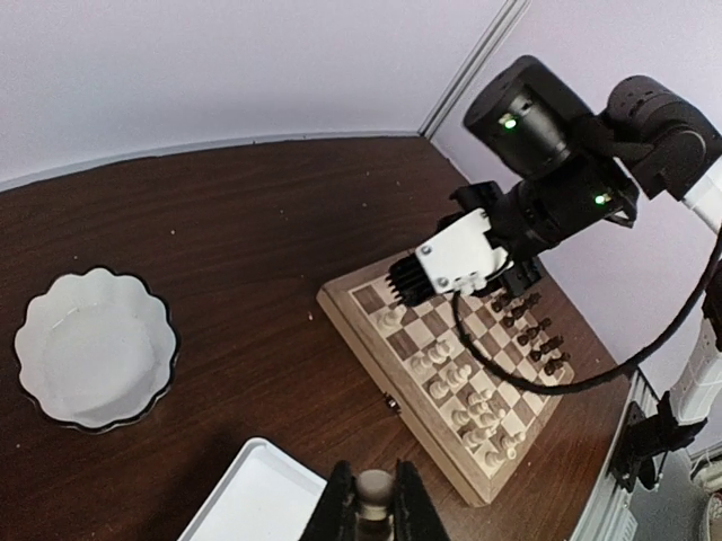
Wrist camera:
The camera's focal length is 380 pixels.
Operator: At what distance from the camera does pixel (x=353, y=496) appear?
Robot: 0.082 m
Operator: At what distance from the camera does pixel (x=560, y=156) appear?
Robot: 0.206 m
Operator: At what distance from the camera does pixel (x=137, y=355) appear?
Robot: 0.277 m
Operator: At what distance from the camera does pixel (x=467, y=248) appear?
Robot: 0.282 m
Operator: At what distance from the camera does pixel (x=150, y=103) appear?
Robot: 0.389 m
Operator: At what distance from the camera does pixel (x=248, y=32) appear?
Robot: 0.398 m
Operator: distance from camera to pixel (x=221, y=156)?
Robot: 0.479 m
